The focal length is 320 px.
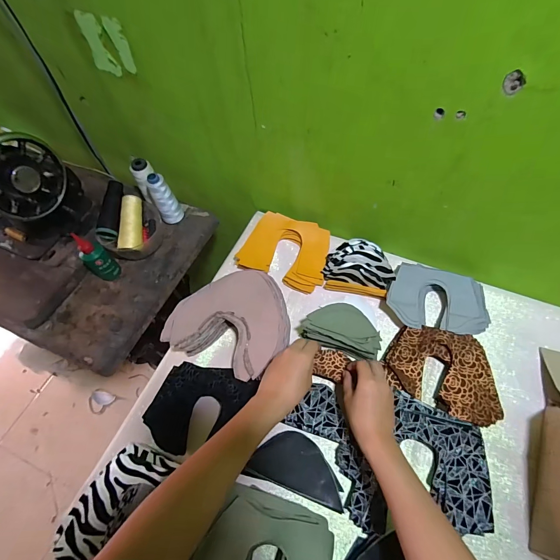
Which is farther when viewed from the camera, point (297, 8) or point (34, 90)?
point (34, 90)

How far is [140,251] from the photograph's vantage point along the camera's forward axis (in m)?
0.65

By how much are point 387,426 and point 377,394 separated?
1.60 inches

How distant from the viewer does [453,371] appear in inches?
18.91

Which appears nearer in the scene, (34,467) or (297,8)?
(297,8)

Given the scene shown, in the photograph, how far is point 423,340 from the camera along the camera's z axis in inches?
19.73

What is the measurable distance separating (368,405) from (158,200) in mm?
547

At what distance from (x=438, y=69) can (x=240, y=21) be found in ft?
0.81

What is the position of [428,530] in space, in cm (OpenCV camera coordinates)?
(14.8, 24.8, 29.5)

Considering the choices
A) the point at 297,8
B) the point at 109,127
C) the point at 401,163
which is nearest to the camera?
the point at 297,8

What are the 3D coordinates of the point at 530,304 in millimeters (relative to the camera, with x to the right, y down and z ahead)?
(452, 46, 542)

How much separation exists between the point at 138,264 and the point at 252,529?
518 millimetres

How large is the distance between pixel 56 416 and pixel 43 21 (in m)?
1.21

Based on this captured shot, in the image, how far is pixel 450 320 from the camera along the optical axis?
1.697ft

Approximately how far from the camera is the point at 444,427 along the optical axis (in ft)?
1.42

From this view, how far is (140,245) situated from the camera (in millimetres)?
645

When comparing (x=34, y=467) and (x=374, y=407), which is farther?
(x=34, y=467)

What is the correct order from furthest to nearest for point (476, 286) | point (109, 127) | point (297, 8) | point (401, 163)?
point (109, 127)
point (476, 286)
point (401, 163)
point (297, 8)

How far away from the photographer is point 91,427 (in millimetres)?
1210

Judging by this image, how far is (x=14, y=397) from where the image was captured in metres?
1.27

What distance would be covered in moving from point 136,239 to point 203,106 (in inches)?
10.75

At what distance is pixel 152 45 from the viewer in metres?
0.51

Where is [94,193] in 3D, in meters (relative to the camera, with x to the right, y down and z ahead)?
(-0.414, -0.192, 0.761)
